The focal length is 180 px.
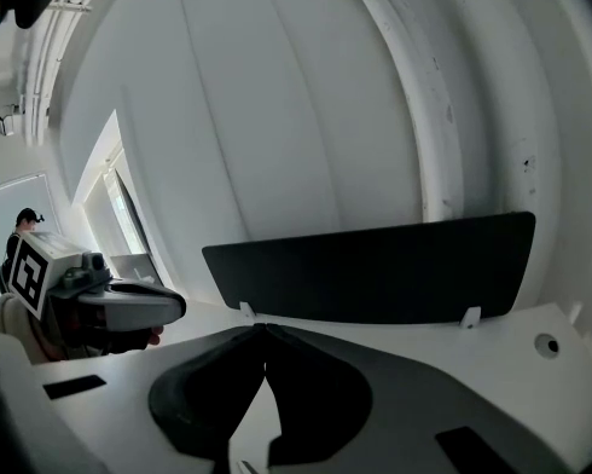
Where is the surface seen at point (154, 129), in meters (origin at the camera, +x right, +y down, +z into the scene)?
(-0.544, -0.431, 0.524)

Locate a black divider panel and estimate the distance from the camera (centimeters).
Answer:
(371, 269), 35.4 centimeters

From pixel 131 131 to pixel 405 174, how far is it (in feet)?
3.485

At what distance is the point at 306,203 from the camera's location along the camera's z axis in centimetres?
48.5

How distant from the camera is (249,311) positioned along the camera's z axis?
532mm

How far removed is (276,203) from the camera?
0.509 metres

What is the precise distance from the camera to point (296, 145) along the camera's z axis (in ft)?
1.420

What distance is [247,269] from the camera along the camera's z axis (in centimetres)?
46.5

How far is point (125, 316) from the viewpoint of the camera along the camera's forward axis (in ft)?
0.365

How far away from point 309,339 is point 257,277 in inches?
15.52

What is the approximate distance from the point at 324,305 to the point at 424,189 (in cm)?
33.9

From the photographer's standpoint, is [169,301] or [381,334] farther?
[381,334]

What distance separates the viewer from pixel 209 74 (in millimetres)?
401

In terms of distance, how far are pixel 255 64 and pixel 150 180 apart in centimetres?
63.3

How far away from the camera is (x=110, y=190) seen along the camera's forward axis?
1.027 metres

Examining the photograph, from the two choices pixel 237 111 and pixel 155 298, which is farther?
pixel 237 111

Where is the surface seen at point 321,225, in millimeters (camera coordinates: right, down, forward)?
(70, -31, 495)

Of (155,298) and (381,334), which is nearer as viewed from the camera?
(155,298)
